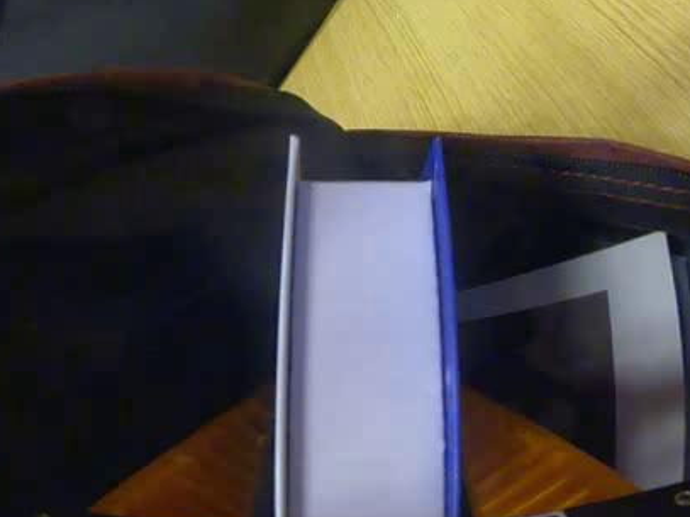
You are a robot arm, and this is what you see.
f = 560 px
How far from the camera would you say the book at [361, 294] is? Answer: 0.118 metres
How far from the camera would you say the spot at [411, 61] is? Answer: 0.384 metres
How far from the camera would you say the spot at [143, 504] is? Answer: 0.092 metres
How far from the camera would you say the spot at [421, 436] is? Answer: 0.108 metres
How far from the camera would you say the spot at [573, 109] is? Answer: 0.260 metres
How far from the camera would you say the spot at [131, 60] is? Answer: 0.476 metres
